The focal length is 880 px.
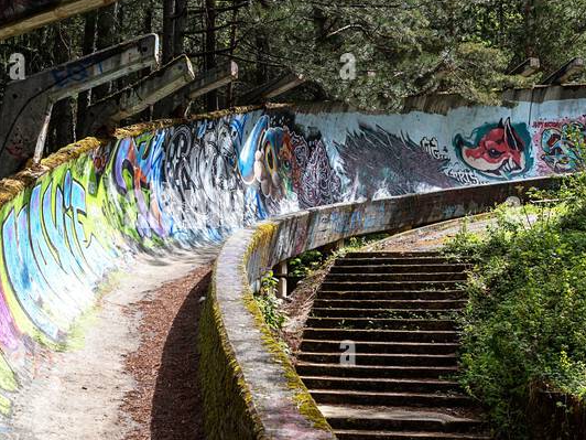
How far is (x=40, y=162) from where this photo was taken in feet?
36.3

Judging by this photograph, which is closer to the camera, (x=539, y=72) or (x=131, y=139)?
(x=131, y=139)

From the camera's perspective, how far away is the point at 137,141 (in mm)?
15631

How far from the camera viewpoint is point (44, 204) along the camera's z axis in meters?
10.7

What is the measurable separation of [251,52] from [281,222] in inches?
277

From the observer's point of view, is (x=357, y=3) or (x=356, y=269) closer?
(x=356, y=269)

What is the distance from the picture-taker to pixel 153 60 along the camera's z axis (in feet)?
41.2

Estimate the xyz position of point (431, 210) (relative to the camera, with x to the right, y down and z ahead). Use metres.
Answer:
(3.54, -0.23, 23.60)

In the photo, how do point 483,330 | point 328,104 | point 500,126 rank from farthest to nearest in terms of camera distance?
point 500,126 → point 328,104 → point 483,330

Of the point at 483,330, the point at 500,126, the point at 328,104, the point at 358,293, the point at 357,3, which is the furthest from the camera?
the point at 500,126

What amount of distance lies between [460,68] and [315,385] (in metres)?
14.7

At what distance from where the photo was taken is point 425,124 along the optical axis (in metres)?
28.6

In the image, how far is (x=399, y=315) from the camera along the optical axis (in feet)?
42.0

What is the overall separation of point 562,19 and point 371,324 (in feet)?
72.9

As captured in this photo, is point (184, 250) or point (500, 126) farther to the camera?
point (500, 126)

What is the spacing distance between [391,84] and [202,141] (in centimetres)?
484

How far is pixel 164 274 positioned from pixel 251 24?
7528mm

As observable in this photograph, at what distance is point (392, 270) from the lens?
14993mm

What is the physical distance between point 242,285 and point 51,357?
8.50 ft

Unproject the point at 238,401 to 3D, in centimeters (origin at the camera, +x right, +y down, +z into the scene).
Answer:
(-35, 117, 559)

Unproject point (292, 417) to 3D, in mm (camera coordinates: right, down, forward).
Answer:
(-9, 1161, 5145)

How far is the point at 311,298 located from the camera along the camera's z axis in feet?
47.2

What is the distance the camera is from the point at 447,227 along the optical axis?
20.5 meters
